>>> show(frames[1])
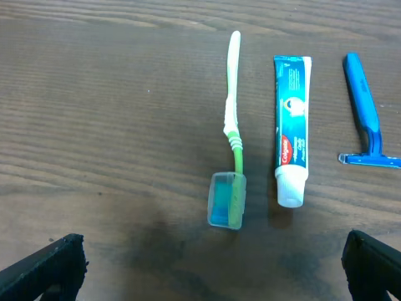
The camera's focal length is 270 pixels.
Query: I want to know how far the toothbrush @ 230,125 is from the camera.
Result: roughly 21.4 centimetres
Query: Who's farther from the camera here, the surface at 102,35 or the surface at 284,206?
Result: the surface at 102,35
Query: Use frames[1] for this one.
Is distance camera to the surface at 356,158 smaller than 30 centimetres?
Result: yes
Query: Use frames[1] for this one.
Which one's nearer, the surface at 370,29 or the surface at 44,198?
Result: the surface at 44,198
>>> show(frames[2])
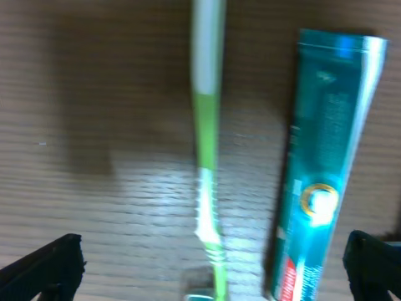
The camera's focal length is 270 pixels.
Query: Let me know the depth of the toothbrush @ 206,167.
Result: roughly 12.0 centimetres
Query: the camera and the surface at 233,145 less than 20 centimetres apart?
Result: yes
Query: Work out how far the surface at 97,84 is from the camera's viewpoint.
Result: roughly 11.5 centimetres
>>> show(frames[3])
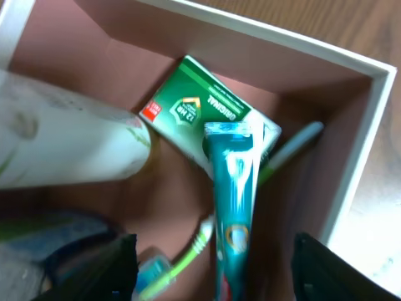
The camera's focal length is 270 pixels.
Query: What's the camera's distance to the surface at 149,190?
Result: roughly 22.0 centimetres
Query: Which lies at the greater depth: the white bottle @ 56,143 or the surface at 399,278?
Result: the surface at 399,278
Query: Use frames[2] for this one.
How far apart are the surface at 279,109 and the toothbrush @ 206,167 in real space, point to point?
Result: roughly 4.1 centimetres
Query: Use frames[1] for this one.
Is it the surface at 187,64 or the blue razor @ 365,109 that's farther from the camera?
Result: the surface at 187,64
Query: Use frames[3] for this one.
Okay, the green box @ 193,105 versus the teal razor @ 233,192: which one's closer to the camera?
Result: the teal razor
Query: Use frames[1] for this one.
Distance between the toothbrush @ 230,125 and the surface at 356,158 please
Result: roughly 9.6 centimetres
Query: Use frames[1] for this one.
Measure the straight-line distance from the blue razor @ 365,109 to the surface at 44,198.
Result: roughly 24.7 centimetres
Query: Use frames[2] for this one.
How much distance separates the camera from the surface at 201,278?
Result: roughly 14.7 centimetres
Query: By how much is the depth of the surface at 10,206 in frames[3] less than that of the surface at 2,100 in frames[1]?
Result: 3.9 centimetres
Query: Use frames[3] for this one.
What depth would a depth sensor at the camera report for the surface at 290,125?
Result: roughly 20.6 centimetres
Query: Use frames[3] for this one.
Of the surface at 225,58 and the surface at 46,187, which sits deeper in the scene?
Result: the surface at 46,187
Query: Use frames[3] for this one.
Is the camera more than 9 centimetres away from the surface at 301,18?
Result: yes
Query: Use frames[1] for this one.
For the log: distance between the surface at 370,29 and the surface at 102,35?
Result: roughly 27.2 centimetres
